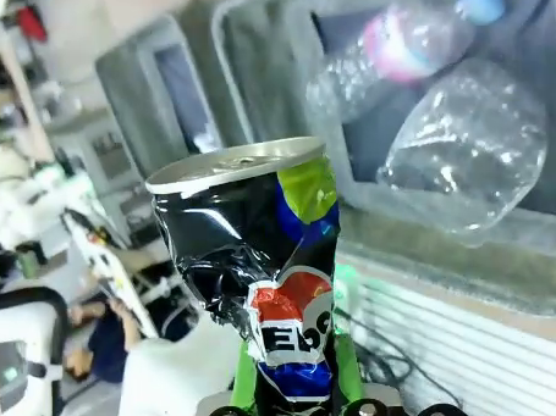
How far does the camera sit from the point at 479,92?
249mm

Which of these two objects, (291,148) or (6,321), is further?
(6,321)

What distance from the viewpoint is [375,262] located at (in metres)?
0.34

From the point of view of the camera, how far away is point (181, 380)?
0.59m

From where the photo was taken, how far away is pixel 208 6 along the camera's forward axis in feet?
1.32

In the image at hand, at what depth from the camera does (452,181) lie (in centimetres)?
30.0

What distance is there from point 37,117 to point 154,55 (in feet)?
4.93

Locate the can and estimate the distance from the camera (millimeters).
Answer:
(263,253), 101 millimeters

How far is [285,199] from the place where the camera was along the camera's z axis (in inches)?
3.98

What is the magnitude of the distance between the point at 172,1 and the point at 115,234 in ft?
5.42

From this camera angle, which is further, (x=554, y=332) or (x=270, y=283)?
(x=554, y=332)

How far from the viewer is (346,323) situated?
814 millimetres

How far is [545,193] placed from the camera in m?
0.28

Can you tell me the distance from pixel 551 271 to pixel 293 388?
24.3 centimetres

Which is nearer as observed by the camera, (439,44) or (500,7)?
(500,7)

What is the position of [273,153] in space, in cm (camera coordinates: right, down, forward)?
(-0.1, -1.3, 10.7)

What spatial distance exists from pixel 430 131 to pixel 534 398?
49.4 cm

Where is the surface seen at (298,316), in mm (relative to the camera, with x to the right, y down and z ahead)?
(5, 26, 107)
